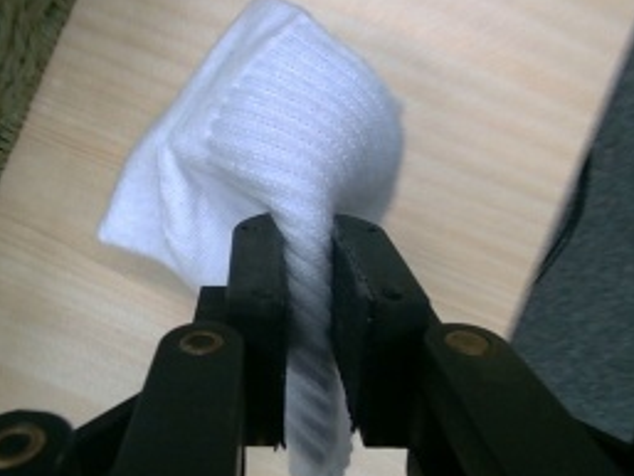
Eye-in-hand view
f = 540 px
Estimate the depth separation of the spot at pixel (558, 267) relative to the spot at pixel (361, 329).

81 centimeters

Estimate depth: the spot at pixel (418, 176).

19 centimeters

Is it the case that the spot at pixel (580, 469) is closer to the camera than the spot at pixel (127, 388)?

yes

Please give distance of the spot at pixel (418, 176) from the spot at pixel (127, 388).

12 centimeters

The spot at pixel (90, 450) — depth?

6 centimeters

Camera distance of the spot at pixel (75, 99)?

17 centimeters

